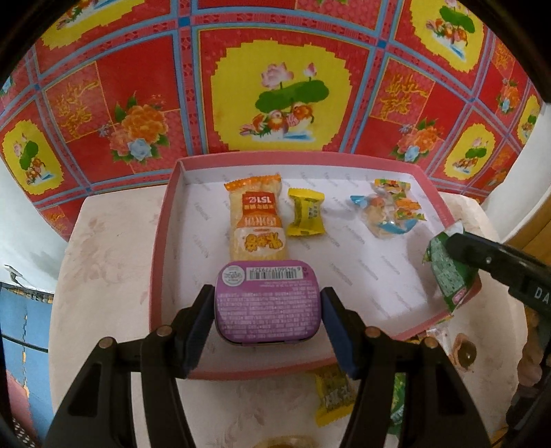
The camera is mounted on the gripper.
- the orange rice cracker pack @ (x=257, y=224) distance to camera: 14.8 cm.
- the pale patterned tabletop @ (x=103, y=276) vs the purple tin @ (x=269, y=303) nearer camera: The purple tin.
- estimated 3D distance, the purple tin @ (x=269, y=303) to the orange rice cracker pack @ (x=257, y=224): 6.1 cm.
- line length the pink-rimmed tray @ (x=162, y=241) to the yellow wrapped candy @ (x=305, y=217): 10.9 cm.
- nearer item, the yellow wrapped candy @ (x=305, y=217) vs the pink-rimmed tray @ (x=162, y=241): The pink-rimmed tray.
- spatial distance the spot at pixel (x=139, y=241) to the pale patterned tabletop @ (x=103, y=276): 4.7 cm.
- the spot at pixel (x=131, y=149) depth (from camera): 15.6 cm.
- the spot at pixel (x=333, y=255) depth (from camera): 16.6 cm.
